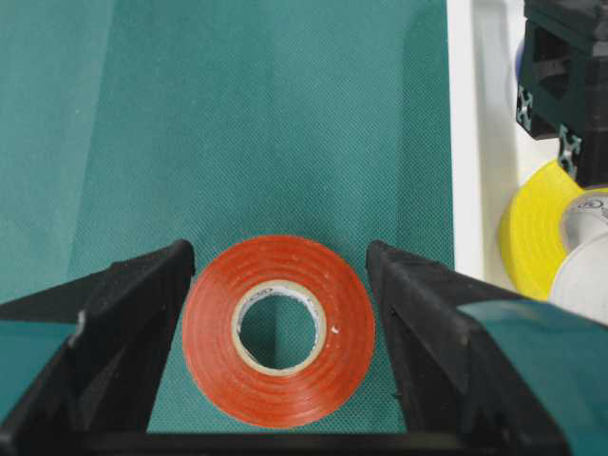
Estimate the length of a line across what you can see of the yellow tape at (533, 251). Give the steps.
Physical size ≈ 2.4 cm
Edges: (505, 213), (560, 237)
Size in pixels = √((560 − 505)² + (237 − 213)²) = 60 px
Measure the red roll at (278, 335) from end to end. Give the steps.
Physical size ≈ 7.3 cm
Edges: (278, 236), (278, 427)
Size in pixels = 427 − 236 = 191 px
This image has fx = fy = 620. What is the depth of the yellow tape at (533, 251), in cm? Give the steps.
Distance from the camera = focal length × physical size ÷ size in pixels = 620 × 2.4 ÷ 60 = 24.8 cm
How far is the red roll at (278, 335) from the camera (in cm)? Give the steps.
Distance from the camera = focal length × physical size ÷ size in pixels = 620 × 7.3 ÷ 191 = 23.7 cm
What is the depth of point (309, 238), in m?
0.266
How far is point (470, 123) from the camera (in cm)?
24.0
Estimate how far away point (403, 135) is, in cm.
28.2
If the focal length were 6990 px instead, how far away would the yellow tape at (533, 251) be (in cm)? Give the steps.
Distance from the camera = focal length × physical size ÷ size in pixels = 6990 × 2.4 ÷ 60 = 279.6 cm
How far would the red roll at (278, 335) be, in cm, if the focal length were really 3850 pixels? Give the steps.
Distance from the camera = focal length × physical size ÷ size in pixels = 3850 × 7.3 ÷ 191 = 147.1 cm
